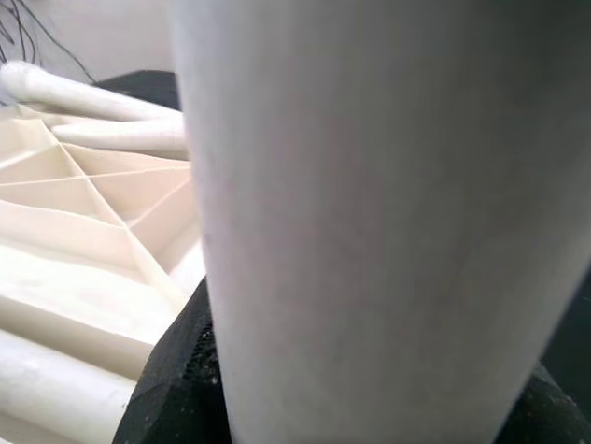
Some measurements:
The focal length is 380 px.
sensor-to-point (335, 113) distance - 0.037 meters.
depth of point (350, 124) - 0.037 meters.
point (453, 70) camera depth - 0.035 meters.
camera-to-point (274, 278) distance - 0.048 meters.
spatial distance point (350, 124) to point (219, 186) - 0.018 meters.
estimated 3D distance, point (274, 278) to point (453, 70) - 0.030 meters.
